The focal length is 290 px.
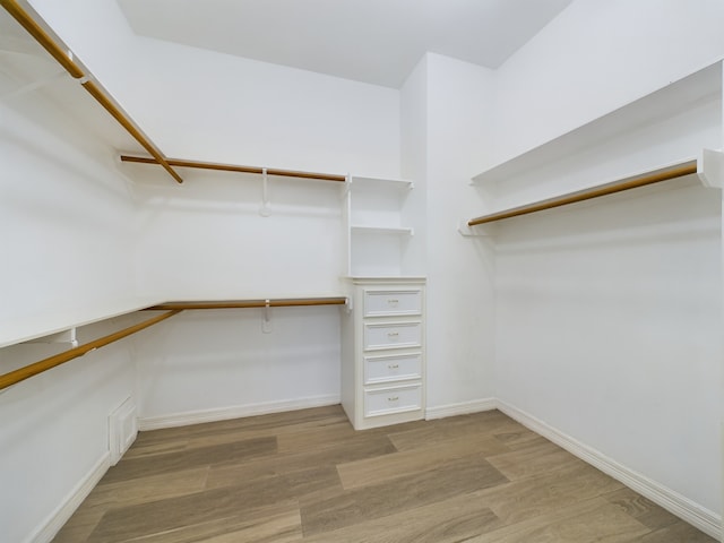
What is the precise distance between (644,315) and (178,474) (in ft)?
8.13

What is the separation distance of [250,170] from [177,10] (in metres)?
1.05

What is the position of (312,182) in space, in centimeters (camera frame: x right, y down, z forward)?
(-38, -69, 224)

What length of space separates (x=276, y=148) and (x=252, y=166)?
0.40 metres

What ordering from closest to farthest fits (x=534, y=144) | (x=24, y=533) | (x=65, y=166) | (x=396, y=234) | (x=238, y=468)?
(x=24, y=533)
(x=65, y=166)
(x=238, y=468)
(x=534, y=144)
(x=396, y=234)

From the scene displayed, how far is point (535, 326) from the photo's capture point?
1951 mm

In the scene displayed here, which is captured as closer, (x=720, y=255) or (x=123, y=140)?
(x=720, y=255)

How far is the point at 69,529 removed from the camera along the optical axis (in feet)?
3.86

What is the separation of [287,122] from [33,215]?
1.66m

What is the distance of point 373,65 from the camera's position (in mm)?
2277

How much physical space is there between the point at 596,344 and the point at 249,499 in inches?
76.6

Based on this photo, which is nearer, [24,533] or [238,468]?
[24,533]

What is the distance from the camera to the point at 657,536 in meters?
1.14

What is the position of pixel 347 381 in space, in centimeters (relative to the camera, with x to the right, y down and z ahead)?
(-11, 82, 214)

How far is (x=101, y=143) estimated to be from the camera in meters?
1.56

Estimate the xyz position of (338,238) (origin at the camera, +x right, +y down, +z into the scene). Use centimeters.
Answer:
(-19, -27, 236)

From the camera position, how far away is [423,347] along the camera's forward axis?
2084 millimetres

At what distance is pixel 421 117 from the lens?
2.21 meters

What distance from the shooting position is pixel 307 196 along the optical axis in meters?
2.28

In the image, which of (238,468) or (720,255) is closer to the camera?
(720,255)

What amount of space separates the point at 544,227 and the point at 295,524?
211 centimetres

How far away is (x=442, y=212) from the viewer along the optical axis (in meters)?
2.15

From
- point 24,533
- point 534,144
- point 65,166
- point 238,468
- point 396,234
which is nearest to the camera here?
point 24,533
